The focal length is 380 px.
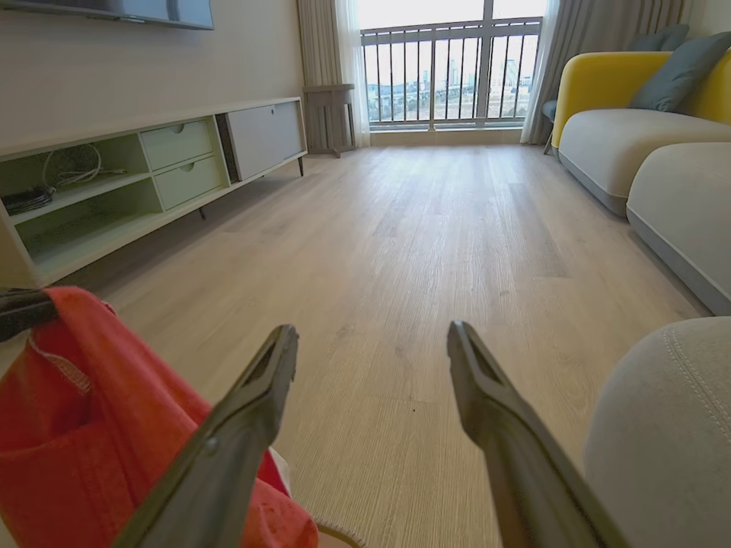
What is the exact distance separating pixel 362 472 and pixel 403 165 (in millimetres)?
2536

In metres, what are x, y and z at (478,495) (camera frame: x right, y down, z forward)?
(0.185, 0.363, 0.614)

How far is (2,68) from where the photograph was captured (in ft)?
4.04

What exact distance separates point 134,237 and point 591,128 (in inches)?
85.68

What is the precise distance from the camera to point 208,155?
5.670ft

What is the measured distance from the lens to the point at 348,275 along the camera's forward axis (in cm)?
134.7

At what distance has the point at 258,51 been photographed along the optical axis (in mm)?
2727

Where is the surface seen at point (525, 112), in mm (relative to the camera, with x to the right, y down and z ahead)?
(1464, -1476, 3426)

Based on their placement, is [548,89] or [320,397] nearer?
[320,397]

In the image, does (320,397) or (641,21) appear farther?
(641,21)

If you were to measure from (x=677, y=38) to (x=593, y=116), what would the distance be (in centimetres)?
121.6

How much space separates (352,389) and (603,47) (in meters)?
3.53

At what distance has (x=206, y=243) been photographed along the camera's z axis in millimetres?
1717

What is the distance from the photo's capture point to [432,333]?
3.308ft

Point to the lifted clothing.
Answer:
(79, 427)

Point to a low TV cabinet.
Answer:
(110, 191)

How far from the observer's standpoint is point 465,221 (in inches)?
68.48

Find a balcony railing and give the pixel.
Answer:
[448, 72]

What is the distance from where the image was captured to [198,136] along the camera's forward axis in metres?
1.65

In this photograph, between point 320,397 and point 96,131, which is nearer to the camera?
point 320,397
